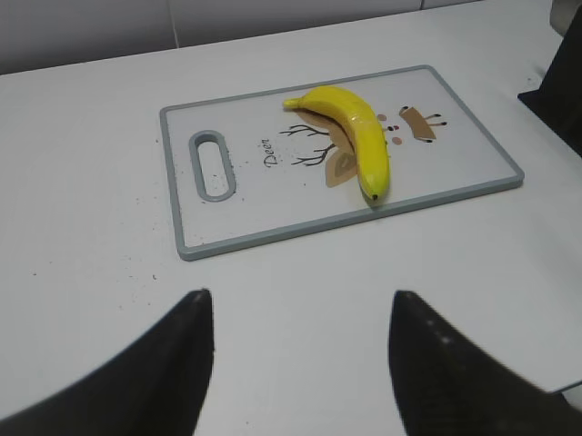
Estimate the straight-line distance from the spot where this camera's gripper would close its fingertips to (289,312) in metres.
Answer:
0.266

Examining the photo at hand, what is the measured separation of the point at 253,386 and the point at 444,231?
23.1cm

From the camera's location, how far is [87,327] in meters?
0.370

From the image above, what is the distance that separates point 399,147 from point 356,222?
11.6 centimetres

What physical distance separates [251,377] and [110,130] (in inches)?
13.29

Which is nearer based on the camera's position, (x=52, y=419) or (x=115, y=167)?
(x=52, y=419)

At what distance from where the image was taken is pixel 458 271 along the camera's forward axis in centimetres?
40.7

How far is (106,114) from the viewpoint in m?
0.542

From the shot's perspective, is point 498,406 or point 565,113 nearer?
point 498,406

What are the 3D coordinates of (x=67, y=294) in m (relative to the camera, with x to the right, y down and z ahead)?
(-0.195, 0.078, 0.388)

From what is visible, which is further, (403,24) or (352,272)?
(403,24)

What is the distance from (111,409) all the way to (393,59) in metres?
0.628

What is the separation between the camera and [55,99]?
1.837ft

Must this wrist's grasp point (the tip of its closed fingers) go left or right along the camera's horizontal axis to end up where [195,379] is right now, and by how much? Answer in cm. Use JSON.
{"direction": "left", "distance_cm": 2.4}

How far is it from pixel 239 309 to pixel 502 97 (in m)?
0.429

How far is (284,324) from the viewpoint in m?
0.373

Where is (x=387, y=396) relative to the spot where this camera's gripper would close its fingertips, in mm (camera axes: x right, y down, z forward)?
(68, 112, 217)

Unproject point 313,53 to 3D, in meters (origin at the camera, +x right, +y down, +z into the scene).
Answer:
(0.028, -0.215, 0.634)

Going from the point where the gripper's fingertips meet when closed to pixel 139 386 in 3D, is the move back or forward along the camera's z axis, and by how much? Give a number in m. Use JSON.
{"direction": "back", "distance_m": 0.046}

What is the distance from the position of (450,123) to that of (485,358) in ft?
1.589

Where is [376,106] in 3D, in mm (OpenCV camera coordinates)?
(101, -120, 549)

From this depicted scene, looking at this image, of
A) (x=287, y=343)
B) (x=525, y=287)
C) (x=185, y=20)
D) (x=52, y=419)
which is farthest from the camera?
(x=185, y=20)

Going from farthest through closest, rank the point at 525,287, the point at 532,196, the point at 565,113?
1. the point at 565,113
2. the point at 532,196
3. the point at 525,287

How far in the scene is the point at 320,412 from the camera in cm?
32.9

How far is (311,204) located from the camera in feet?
1.470

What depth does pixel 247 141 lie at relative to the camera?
0.510 m

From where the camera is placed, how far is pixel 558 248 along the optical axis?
1.393 ft
